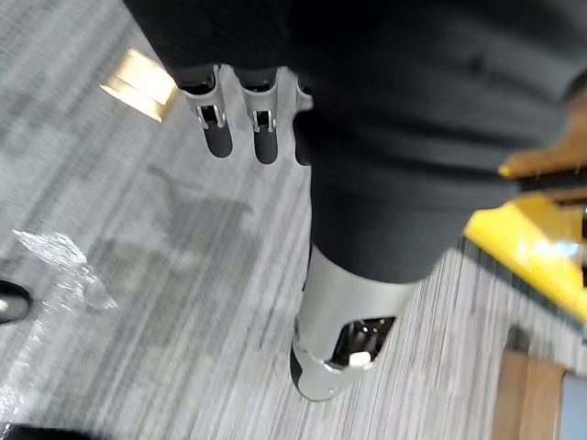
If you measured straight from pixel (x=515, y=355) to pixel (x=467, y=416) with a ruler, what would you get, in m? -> The distance is about 0.38 m.
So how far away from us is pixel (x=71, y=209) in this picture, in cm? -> Somewhere near 47 cm.
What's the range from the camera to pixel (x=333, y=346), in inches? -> The camera is 4 in from pixel (x=333, y=346).
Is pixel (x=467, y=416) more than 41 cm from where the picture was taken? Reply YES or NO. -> YES
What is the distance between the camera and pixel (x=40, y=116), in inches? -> 18 in from the camera.
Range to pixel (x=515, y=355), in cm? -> About 108 cm from the camera.
